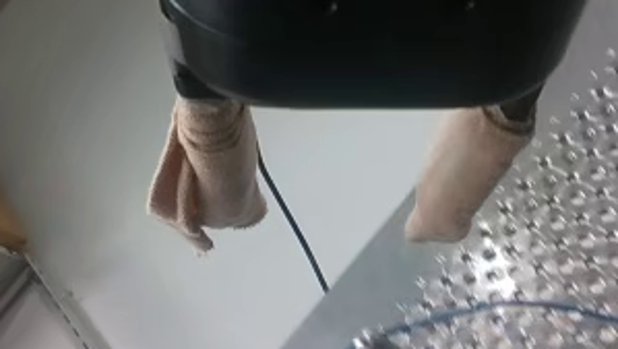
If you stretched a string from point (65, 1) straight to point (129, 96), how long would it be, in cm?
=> 58.7 cm
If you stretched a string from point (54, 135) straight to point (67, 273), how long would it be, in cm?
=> 44.8 cm
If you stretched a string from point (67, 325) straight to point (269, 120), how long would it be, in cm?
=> 66.2 cm
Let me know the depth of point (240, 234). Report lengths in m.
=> 1.352 m
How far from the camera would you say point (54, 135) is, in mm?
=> 1764 mm
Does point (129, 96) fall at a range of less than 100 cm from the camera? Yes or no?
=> no
